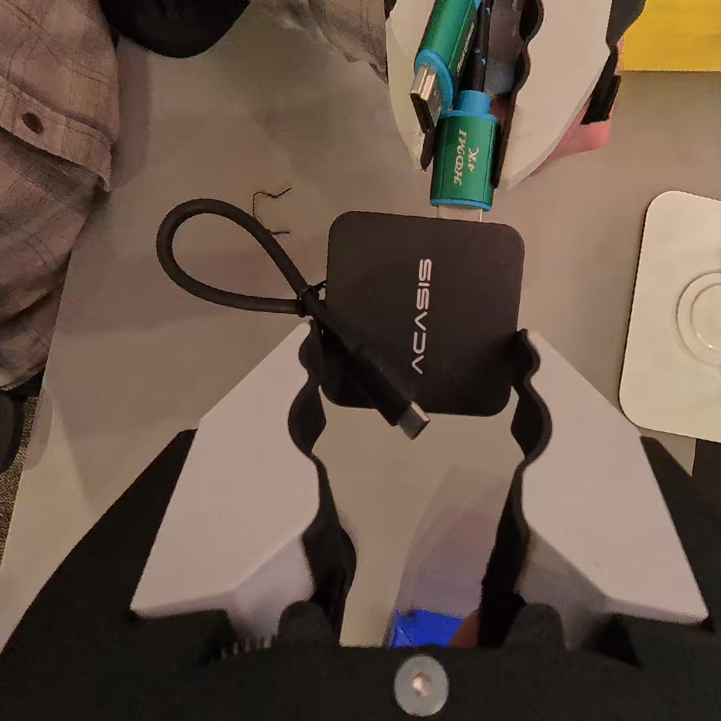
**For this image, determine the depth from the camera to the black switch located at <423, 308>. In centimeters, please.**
13.8

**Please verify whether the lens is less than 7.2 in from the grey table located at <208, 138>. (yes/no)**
No.

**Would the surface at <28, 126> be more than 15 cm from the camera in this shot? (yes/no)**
Yes.

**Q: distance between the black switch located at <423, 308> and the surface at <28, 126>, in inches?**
13.7

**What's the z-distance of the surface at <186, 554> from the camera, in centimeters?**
7.0

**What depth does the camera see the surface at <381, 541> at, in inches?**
15.2

